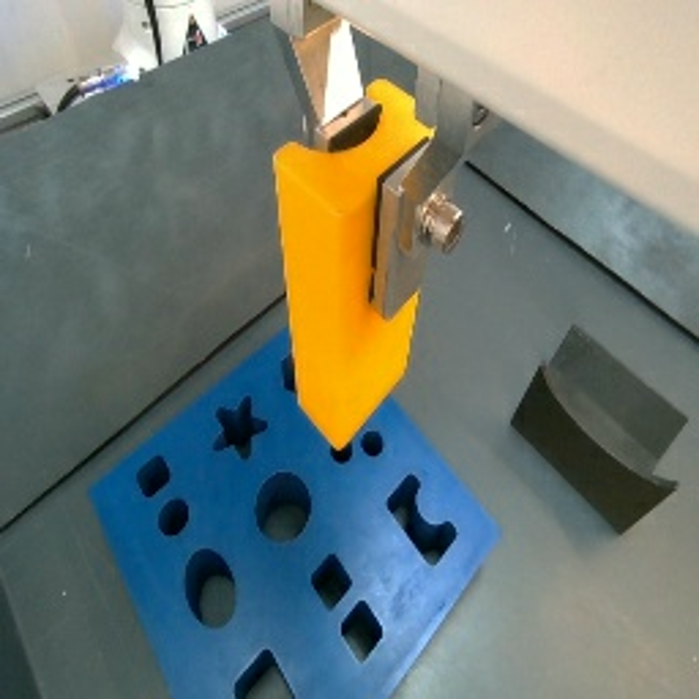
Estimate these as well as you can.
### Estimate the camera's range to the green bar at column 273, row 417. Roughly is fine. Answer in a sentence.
I can't tell, because I don't see any green bar.

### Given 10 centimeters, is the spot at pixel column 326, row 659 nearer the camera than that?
No

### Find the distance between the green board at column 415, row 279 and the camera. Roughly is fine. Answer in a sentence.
This image doesn't seem to have a green board in it.

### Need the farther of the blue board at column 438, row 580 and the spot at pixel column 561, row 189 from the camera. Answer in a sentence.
That's the spot at pixel column 561, row 189.

